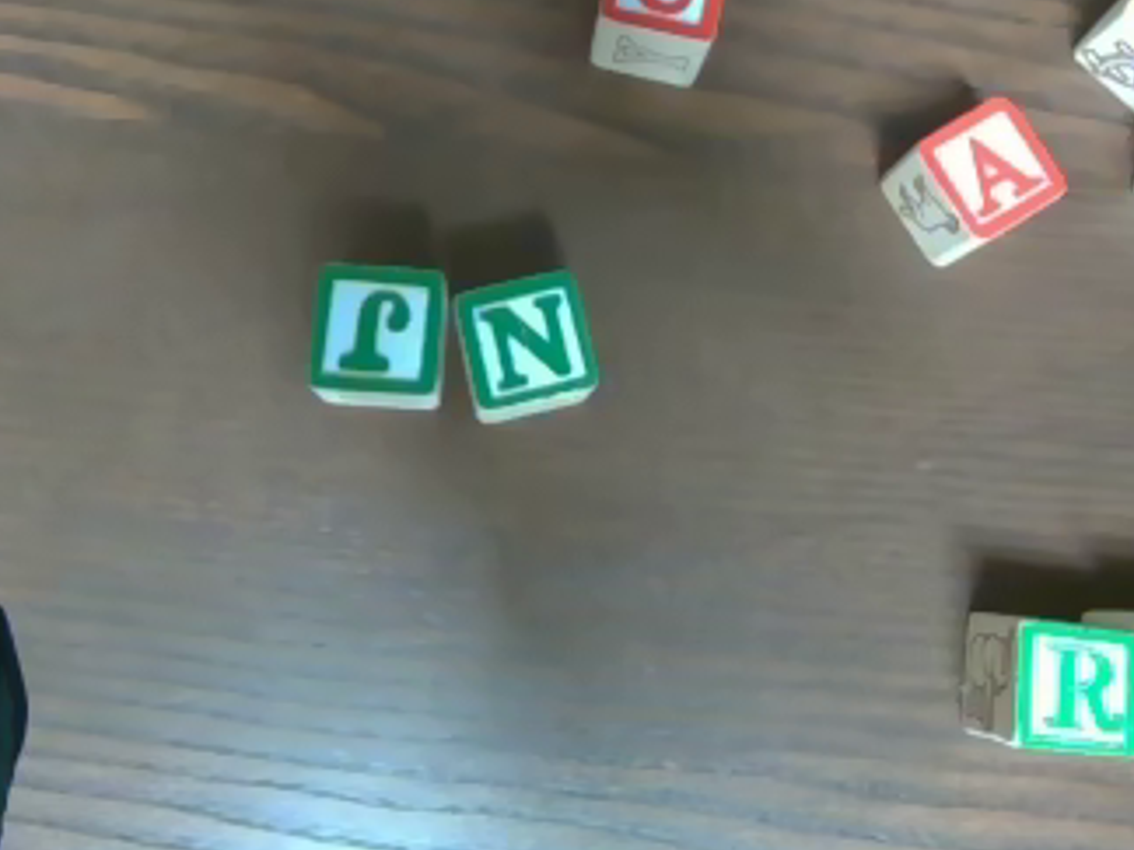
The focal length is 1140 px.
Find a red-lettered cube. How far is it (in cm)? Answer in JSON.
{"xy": [971, 183], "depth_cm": 28.5}
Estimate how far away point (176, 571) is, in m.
0.279
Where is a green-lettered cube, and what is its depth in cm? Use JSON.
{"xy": [379, 302], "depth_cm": 26.8}
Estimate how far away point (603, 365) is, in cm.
29.9
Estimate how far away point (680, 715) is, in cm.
28.1
